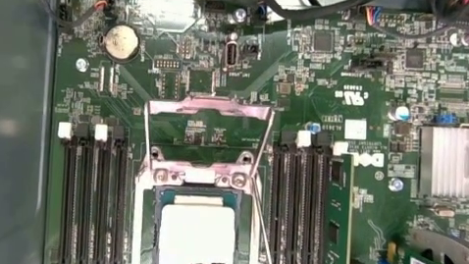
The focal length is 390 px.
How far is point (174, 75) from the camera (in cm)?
23.7
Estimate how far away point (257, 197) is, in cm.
22.7
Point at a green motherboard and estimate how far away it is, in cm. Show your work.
Location: (179, 85)
Edge pixels: (49, 165), (419, 170)
Size in pixels = sqrt((419 - 49)^2 + (170 - 165)^2) = 370 px
Real size: about 22.6 cm
Distance from the camera = focal length * real size / size in pixels = 390 * 22.6 / 370 = 23.8 cm
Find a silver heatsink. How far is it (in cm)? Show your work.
Location: (457, 156)
Edge pixels: (458, 197), (460, 128)
Size in pixels = sqrt((460 - 458)^2 + (197 - 128)^2) = 69 px
Real size: about 4.1 cm
Distance from the camera = focal length * real size / size in pixels = 390 * 4.1 / 69 = 23.2 cm
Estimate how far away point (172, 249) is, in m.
0.23
